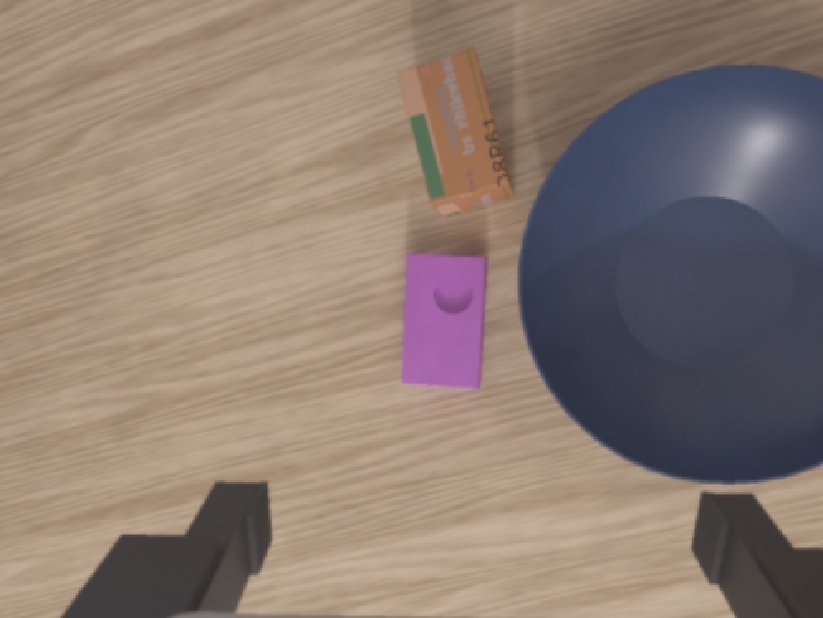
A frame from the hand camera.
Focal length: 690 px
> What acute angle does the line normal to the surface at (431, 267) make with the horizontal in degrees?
90
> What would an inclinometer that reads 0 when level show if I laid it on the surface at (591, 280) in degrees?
36
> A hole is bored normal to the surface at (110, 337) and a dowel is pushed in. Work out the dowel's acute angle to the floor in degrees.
90
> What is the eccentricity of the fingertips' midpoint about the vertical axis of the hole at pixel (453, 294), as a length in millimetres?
64
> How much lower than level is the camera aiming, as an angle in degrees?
78
